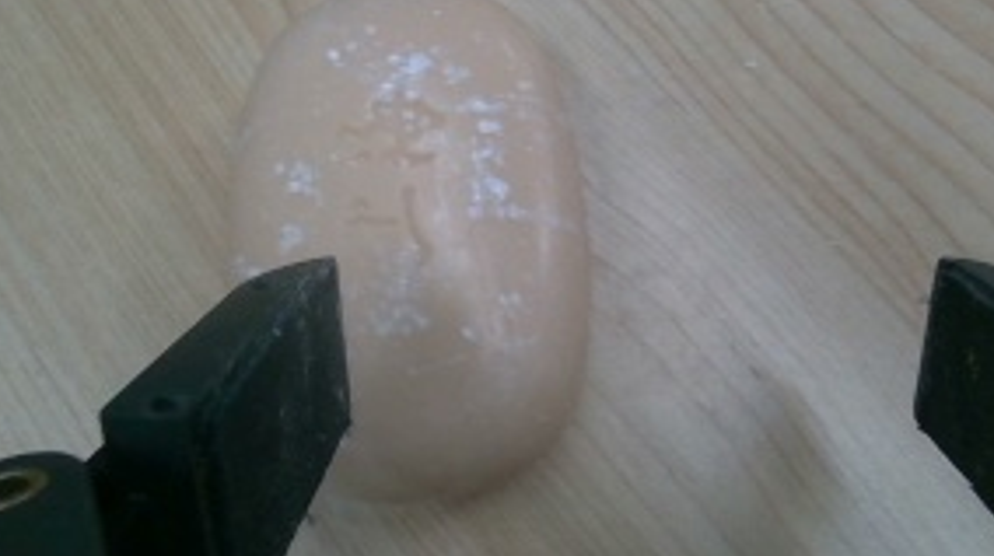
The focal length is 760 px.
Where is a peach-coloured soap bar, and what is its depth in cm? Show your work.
Location: (407, 169)
Edge pixels: (236, 243), (586, 243)
Apparent size = 586 - 236 = 350 px
Real size ≈ 5.5 cm
Distance from the camera = focal length * real size / apparent size = 760 * 5.5 / 350 = 11.9 cm
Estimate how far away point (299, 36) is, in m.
0.130
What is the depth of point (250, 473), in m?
0.070
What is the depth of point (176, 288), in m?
0.141
